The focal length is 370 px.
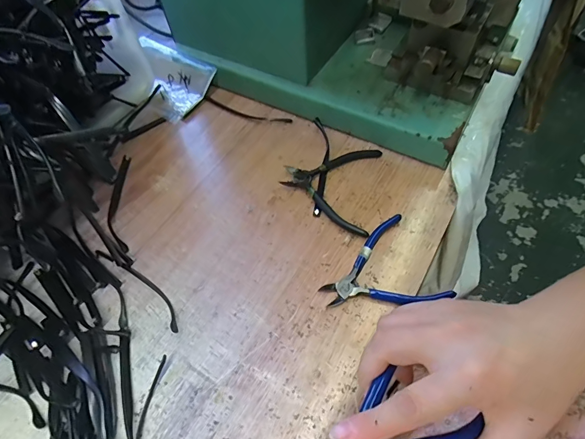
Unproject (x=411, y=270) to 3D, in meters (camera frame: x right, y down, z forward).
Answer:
(0.121, 0.052, 0.365)

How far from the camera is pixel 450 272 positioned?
0.434 m

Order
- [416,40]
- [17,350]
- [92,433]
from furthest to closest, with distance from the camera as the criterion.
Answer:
[416,40]
[17,350]
[92,433]

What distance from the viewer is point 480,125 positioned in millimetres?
468

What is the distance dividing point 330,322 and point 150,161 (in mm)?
304

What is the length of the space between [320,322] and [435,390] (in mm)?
171

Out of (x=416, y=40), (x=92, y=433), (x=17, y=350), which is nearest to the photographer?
(x=92, y=433)

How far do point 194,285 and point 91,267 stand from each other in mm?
110

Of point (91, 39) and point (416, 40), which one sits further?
point (91, 39)

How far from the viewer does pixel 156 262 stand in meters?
0.394

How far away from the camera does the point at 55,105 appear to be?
33.0 cm

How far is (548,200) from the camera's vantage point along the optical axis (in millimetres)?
1261

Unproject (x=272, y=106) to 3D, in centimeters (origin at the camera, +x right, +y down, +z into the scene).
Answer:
(-2.7, -15.8, 51.6)

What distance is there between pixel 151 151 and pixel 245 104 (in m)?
0.142

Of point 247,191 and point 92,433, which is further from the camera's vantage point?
point 247,191

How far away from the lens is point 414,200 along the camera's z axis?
1.351 feet

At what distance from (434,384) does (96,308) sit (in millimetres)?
319

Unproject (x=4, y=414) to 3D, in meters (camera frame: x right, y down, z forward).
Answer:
(-0.244, 0.166, 0.323)

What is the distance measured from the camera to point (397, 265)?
0.372 meters

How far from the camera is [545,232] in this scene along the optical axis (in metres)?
1.201

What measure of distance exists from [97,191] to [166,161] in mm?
87

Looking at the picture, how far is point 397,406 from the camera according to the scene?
18.1 centimetres
